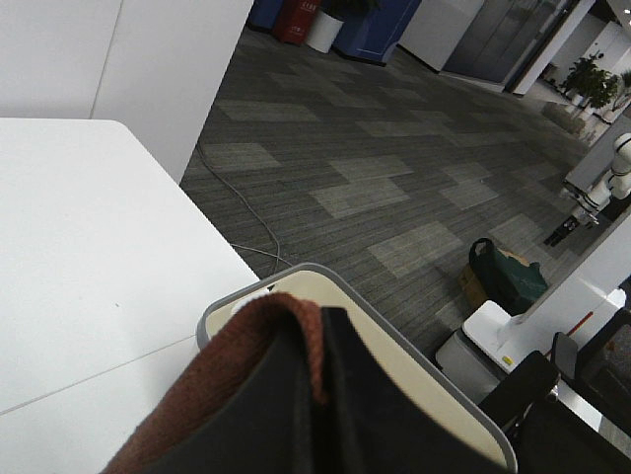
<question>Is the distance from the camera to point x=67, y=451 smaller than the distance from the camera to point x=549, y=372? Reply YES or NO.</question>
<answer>YES</answer>
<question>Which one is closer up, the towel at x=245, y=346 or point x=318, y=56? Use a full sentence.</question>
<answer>Of the towel at x=245, y=346 and point x=318, y=56, the lower depth value goes to the towel at x=245, y=346.</answer>
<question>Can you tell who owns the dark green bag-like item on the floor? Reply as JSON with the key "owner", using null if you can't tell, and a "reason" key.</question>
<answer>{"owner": null, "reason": "I can't tell who owns it from a photo."}</answer>
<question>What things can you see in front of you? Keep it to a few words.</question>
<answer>White tabletop, brown cloth, rimmed beige object, carpeted floor, cable, dark green bag-like item, plant.</answer>
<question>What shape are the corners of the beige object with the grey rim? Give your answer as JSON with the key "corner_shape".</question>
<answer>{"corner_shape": "rounded"}</answer>
